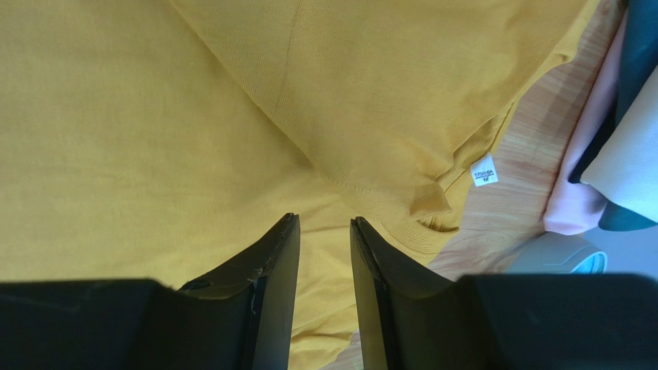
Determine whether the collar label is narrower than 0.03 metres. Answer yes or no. Yes
